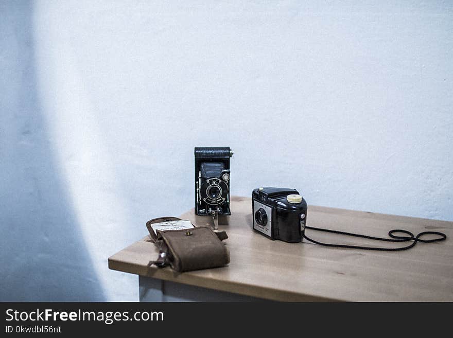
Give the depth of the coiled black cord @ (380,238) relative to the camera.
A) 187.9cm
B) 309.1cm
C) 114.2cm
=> C
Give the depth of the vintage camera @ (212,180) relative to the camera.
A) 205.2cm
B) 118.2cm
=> B
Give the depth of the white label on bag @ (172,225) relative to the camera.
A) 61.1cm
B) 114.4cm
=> B
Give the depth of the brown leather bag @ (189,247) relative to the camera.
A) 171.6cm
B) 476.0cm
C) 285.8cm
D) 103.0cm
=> D
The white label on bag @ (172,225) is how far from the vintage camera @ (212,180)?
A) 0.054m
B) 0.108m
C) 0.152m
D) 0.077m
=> B
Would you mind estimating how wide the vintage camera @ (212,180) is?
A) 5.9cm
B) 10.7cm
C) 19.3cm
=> A
